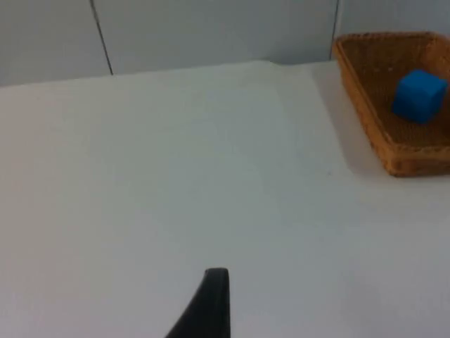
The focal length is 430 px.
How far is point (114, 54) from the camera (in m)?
0.74
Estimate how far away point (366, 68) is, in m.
0.72
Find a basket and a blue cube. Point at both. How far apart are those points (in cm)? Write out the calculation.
Basket: pixel (365, 105), depth ≈ 57.6 cm
Blue cube: pixel (420, 96), depth ≈ 58.9 cm
Gap in the image plane ≈ 7.8 cm
Depth gap = 58.9 − 57.6 = 1.3 cm
Total distance = √(gap in the image plane² + depth gap²) = √(7.8² + 1.3²) = 7.9 cm
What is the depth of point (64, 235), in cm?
51.6
